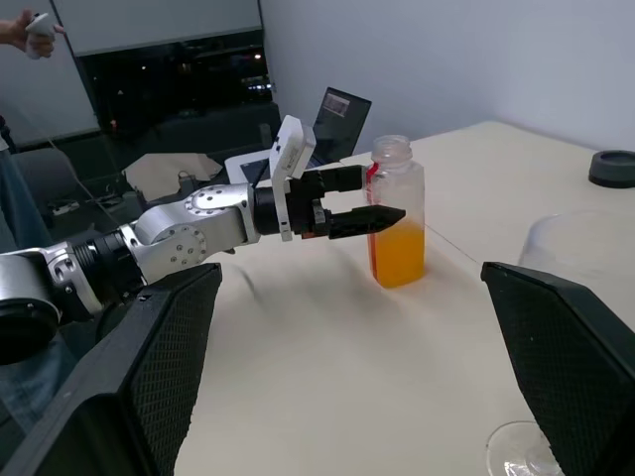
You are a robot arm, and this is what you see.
Estimate the true distance between pixel (180,282) and the laptop at (337,115).
=> My estimate is 38.0 inches.
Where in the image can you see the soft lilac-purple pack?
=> No soft lilac-purple pack in view, so I can't say.
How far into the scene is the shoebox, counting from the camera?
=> I don't see the shoebox anywhere in the frame.
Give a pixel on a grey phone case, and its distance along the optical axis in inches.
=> No grey phone case in view, so I can't say.
